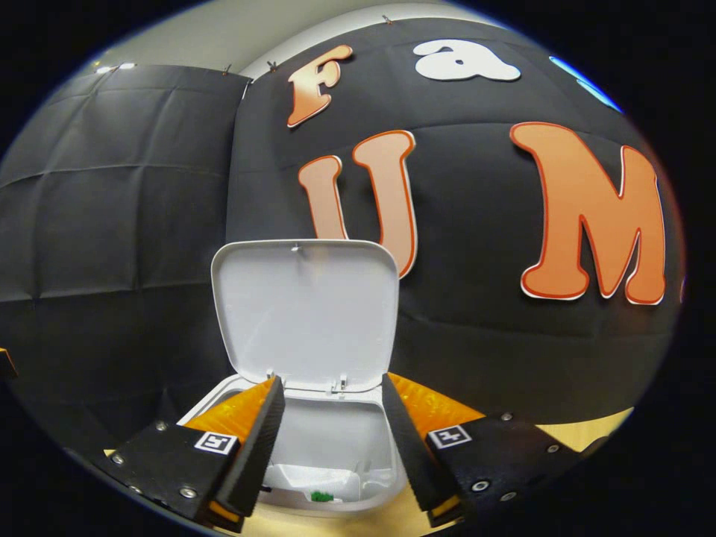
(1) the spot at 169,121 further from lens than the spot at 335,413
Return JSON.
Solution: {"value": true}
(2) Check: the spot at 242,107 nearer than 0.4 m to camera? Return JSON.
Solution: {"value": false}
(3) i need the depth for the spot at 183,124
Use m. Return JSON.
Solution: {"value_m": 0.472}
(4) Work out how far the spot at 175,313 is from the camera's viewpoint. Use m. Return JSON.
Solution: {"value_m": 0.529}
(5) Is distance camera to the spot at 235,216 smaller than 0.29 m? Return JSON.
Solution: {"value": false}
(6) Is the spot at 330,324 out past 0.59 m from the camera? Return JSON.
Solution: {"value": false}
